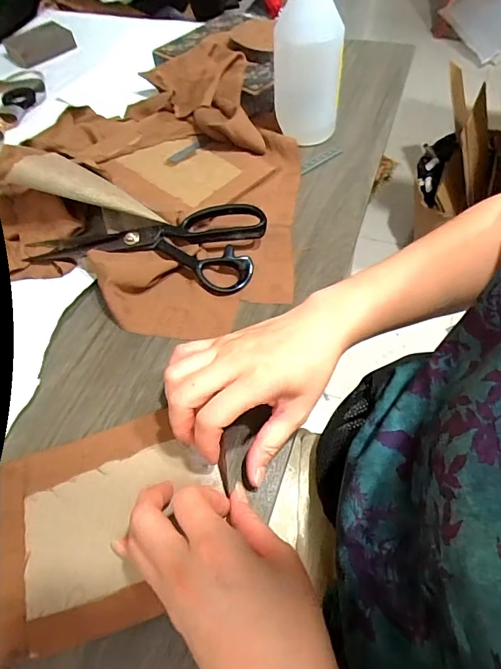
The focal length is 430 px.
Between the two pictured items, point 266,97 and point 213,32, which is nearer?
point 266,97

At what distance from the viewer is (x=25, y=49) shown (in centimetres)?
73.5

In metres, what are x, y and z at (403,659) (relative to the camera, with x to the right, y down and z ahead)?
(0.088, 0.187, 0.249)

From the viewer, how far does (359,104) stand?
60.1cm

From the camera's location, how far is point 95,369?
38.9 cm

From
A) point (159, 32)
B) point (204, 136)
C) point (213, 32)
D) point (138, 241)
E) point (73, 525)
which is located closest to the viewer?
point (73, 525)

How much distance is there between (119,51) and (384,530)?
0.843 meters

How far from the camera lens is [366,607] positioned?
0.278 meters

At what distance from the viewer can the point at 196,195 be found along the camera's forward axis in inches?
19.16

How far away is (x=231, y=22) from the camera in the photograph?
68.0 centimetres

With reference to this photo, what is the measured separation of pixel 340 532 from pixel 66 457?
0.705 feet

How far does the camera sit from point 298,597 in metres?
0.223

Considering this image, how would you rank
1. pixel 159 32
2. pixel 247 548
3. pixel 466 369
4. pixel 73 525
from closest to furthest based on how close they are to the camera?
pixel 247 548, pixel 466 369, pixel 73 525, pixel 159 32

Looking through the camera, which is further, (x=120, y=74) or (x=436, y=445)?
(x=120, y=74)

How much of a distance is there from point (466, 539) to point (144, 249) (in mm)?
370

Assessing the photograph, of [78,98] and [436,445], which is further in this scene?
[78,98]

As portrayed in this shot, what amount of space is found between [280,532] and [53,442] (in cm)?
21.8

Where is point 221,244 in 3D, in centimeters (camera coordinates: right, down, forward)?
(-3.0, -9.5, 45.5)

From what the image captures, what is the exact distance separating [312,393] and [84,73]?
0.718 m

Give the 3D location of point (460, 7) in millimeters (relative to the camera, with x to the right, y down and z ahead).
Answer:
(981, -1529, 2027)

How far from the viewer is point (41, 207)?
1.481 ft

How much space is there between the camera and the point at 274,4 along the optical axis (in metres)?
1.399

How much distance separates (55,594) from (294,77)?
58.3 cm
